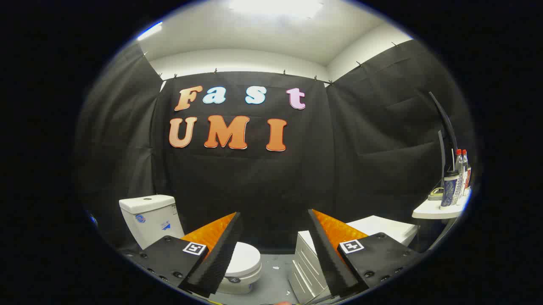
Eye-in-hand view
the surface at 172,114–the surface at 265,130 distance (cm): 111
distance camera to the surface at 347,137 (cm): 119
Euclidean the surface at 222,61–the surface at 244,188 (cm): 198
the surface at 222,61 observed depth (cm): 140
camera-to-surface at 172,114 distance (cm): 116
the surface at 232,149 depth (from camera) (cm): 121
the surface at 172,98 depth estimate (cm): 118
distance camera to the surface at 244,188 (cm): 119
